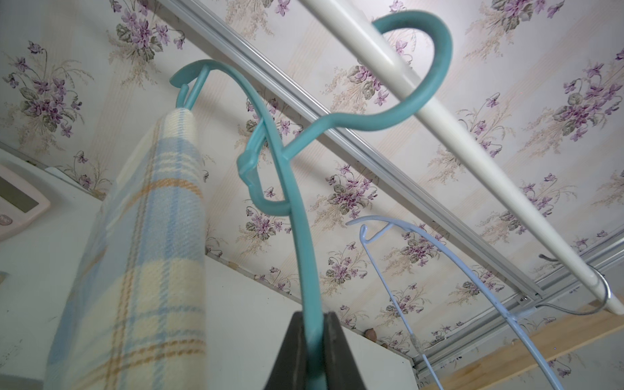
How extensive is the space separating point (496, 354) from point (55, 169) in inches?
31.34

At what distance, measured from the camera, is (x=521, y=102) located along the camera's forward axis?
41.1 centimetres

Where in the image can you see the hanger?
[292,203]

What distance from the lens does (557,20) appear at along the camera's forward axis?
357 mm

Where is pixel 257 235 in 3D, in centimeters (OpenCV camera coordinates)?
(-12.8, 8.8, 52.8)

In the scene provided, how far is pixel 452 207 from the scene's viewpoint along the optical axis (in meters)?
0.505

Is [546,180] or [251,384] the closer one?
[251,384]

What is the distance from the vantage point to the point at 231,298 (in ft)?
1.545

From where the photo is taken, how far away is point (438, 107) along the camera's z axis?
11.7cm

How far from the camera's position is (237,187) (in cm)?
47.7

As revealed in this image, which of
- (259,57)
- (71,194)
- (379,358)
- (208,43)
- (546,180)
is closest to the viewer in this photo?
(259,57)

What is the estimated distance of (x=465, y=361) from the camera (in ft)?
2.179

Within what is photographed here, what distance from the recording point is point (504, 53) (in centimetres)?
37.7

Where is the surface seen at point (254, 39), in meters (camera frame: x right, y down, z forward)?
(-0.092, -0.234, 0.364)

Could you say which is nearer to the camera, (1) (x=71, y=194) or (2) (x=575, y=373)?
(1) (x=71, y=194)

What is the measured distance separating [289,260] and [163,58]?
0.453 metres

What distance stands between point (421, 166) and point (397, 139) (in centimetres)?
7.9

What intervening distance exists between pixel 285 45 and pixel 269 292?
18.94 inches
